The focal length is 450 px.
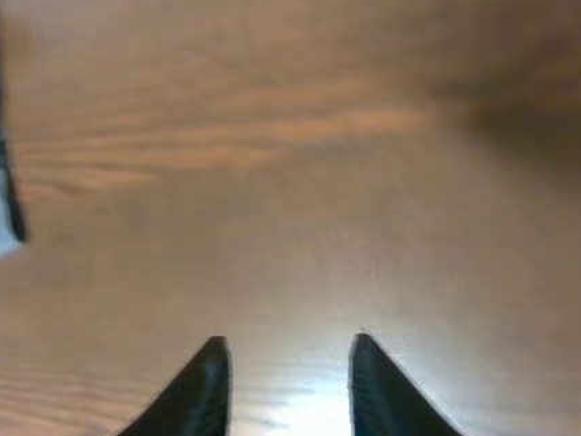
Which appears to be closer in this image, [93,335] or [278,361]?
[278,361]

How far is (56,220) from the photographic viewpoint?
361mm

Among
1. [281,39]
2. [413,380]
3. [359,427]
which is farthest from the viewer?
[281,39]

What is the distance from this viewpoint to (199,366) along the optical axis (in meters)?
0.078

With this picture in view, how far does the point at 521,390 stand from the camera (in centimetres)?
23.7

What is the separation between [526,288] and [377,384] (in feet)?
0.663

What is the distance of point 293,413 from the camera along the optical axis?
0.913 feet

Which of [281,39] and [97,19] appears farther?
[97,19]

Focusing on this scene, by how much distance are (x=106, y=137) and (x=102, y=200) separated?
1.99 inches

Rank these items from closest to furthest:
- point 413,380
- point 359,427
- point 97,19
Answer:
point 359,427 → point 413,380 → point 97,19

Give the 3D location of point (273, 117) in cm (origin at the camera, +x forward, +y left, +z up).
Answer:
(30.1, 1.1, 6.8)

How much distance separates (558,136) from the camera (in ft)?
0.789

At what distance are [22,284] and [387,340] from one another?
0.299 metres

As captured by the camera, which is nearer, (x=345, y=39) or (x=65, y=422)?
(x=345, y=39)

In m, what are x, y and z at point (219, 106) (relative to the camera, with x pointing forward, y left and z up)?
(0.316, 0.050, 0.080)

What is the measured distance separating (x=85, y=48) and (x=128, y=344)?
244 millimetres

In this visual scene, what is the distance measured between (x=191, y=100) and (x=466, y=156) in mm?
195

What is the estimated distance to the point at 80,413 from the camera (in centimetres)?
33.6

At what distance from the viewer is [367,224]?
27.3 cm

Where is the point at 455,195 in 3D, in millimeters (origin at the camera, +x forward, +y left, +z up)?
(256, -96, 13)

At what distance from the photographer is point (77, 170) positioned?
0.358 meters

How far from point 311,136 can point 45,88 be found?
0.249m

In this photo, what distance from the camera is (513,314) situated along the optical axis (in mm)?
241
